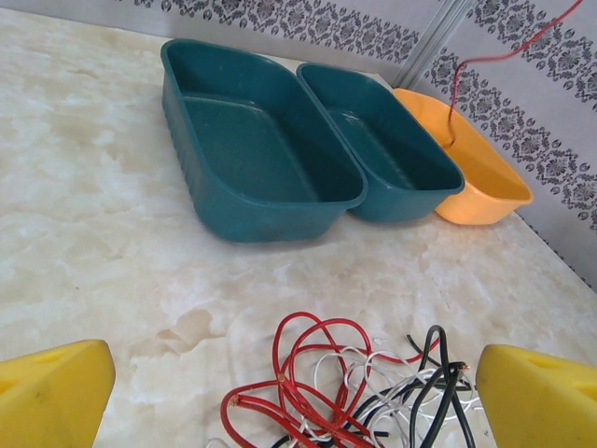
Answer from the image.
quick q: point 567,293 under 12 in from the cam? No
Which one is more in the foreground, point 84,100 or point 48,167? Point 48,167 is the nearer one.
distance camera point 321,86 Maybe 20.4 in.
